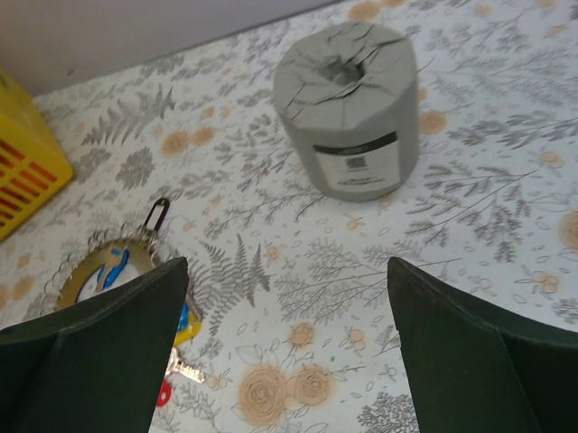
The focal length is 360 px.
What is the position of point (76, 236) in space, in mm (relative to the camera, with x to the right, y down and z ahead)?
(-261, 20, 431)

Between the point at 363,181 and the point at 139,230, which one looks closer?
the point at 363,181

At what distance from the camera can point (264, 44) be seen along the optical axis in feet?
1.578

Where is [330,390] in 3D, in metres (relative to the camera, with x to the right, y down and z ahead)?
(0.032, 0.130, 0.270)

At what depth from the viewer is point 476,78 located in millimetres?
352

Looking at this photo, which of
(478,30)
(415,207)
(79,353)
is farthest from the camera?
(478,30)

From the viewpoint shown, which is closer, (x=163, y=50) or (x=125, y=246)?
(x=125, y=246)

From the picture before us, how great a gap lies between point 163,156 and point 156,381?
0.373 m

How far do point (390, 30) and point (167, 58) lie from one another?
1.305 ft

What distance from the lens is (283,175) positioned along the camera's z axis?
374 millimetres

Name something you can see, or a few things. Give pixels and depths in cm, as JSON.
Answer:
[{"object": "grey roll", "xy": [353, 99], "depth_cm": 24.4}]

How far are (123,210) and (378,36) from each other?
1.103 ft

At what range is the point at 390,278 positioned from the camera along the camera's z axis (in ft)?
0.476

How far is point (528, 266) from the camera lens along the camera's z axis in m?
0.265

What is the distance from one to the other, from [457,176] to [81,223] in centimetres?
42.9

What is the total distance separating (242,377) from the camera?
0.968ft

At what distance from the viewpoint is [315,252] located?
0.324 m

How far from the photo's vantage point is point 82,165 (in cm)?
48.9
